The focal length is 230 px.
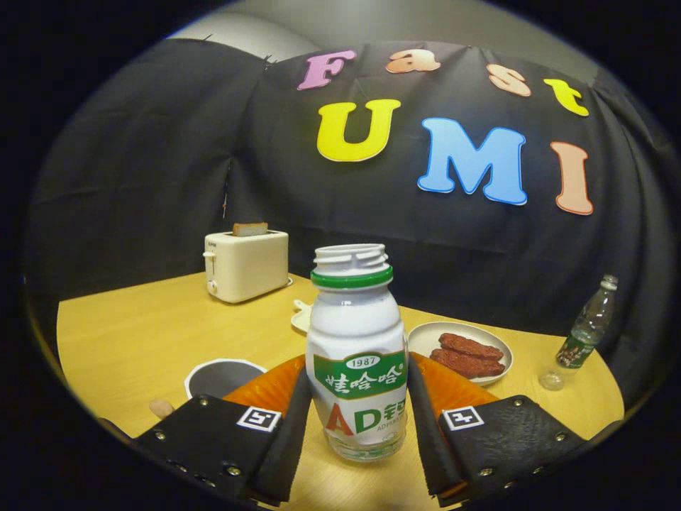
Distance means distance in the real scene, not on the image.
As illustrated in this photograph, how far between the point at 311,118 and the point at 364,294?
1070 mm

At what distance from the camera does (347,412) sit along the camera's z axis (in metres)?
0.094

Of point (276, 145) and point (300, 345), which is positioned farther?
point (276, 145)

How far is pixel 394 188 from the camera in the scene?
2.449 feet

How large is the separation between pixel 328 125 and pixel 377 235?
58.1cm

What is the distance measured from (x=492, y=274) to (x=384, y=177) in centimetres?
52.2

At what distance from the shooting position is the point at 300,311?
516 millimetres

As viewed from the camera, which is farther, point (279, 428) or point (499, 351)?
point (499, 351)

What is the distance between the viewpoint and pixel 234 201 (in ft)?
3.691

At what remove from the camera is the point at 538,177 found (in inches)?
19.71

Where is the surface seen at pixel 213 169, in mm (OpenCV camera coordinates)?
(-691, -523, 1033)

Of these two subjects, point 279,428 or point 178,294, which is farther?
point 178,294

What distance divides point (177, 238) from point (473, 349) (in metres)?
1.264

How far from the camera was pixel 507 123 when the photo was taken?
1.675 ft

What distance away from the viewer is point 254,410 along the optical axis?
0.068m

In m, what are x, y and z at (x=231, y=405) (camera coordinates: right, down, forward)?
(-0.047, 0.069, 0.068)

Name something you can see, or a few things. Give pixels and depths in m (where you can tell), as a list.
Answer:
- toaster (247, 267): 0.584 m
- cup (223, 376): 0.177 m
- clear water bottle (584, 333)
- orange coaster (451, 386): 0.087 m
- table (140, 333)

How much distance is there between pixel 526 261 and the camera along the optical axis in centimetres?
56.2
